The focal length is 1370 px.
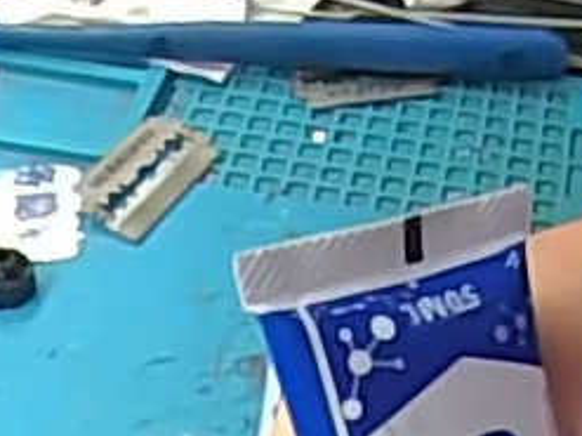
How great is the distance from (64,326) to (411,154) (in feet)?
0.338

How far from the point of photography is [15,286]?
12.60 inches

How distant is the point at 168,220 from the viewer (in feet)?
1.124

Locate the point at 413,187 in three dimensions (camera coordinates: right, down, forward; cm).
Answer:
(3.2, -0.8, 35.6)

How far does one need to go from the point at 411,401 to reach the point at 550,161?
19.4 centimetres

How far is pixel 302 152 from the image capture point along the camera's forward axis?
0.365m

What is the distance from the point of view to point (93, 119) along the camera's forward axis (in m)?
0.377

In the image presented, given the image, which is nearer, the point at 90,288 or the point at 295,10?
the point at 90,288

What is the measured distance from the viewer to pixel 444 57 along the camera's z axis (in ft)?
1.248

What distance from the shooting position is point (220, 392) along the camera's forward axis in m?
0.307

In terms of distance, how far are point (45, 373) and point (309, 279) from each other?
0.139 meters

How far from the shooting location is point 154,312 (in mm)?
323

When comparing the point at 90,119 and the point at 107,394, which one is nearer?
the point at 107,394

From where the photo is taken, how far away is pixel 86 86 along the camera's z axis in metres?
0.381

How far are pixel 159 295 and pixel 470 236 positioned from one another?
5.68 inches

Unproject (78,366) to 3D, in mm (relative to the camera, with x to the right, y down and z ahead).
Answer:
(-46, 32, 310)

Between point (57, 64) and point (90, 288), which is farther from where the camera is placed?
point (57, 64)

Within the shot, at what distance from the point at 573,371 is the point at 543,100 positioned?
0.186 m

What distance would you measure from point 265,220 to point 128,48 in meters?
0.071

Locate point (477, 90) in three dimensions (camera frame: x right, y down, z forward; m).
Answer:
(0.053, -0.036, 0.383)

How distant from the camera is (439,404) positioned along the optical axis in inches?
7.18
